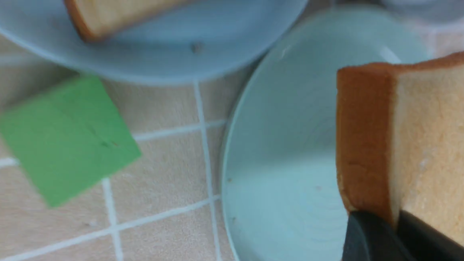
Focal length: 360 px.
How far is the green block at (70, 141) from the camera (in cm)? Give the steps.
True span ≈ 3.5 cm
Edges: (42, 94), (95, 183)
Span in pixels = sqrt((95 - 42)^2 + (183 - 94)^2) = 104 px
Distance from the camera = focal length * true span / span in pixels = 360 * 3.5 / 104 = 12.1 cm
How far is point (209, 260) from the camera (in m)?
0.198
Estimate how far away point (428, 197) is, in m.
0.122
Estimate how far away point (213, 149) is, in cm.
19.3
